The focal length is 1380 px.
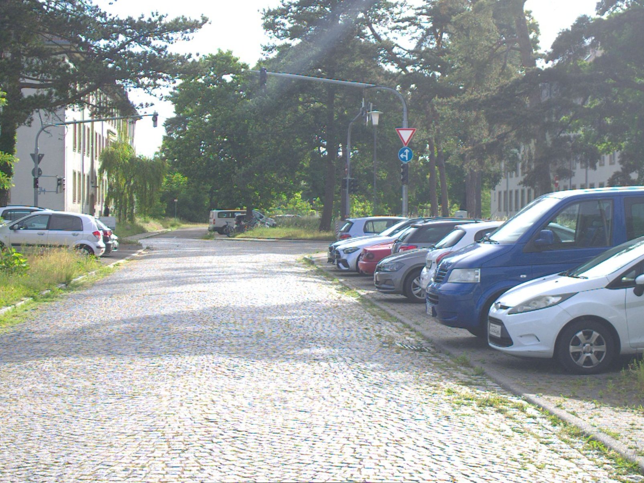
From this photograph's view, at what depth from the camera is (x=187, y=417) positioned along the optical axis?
10245mm

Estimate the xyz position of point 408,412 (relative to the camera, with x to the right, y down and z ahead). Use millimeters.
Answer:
(694, 1356, 11043)

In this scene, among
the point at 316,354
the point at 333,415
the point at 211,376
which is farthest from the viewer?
the point at 316,354

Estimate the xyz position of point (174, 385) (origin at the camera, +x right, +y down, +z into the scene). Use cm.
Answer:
(-131, 127, 1223)

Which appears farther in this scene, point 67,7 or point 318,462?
point 67,7

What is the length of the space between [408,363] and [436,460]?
246 inches

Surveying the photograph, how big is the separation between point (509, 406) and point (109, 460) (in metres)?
4.49

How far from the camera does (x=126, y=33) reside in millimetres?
60598

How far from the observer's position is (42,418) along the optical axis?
10314 millimetres

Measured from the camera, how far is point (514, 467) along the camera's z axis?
28.4 ft

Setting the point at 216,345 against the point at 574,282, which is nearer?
the point at 574,282

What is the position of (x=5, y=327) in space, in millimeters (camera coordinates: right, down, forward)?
(-4389, 1185, 19025)

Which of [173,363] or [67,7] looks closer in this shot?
[173,363]

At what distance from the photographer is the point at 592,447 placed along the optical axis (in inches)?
393

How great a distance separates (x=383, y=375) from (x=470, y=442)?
4.06 metres

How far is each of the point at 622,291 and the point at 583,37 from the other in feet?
96.0

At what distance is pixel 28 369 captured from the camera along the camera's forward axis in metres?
13.6

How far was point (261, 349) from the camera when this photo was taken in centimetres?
1574

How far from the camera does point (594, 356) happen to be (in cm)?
1402

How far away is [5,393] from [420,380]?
4.01m

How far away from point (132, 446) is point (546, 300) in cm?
647

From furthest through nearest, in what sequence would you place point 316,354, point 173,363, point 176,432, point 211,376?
point 316,354 → point 173,363 → point 211,376 → point 176,432

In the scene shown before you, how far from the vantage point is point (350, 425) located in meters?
10.1
